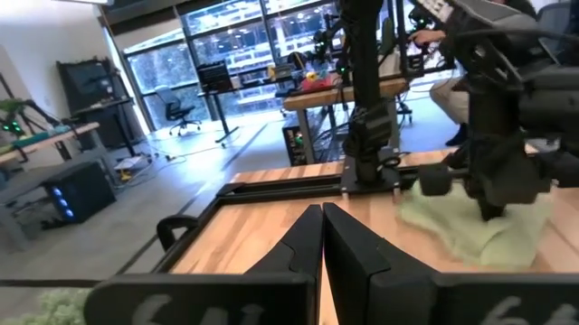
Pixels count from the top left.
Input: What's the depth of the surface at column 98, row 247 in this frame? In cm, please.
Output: About 243.4 centimeters
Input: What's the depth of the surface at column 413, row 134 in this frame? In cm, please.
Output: About 305.3 centimeters
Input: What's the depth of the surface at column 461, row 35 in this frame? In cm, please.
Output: About 34.7 centimeters
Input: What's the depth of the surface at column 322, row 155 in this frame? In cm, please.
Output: About 245.8 centimeters
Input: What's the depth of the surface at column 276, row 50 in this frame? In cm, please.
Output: About 457.0 centimeters
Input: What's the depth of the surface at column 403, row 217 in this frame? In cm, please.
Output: About 53.0 centimeters
